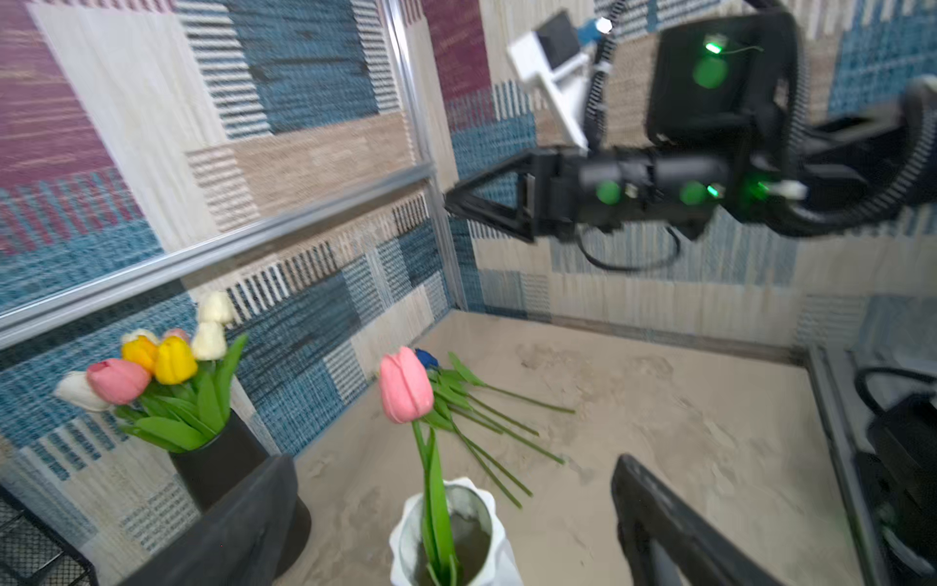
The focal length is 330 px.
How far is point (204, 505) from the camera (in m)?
0.378
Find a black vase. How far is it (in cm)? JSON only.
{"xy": [219, 465], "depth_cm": 37.4}
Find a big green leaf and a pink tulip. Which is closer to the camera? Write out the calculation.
Big green leaf: at (171, 430), depth ~ 34.1 cm
Pink tulip: at (405, 383), depth ~ 21.7 cm
Compare the depths: 21.7 < 34.1
Closer to the camera: pink tulip
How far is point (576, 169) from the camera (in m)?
0.230
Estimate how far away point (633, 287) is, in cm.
68.8
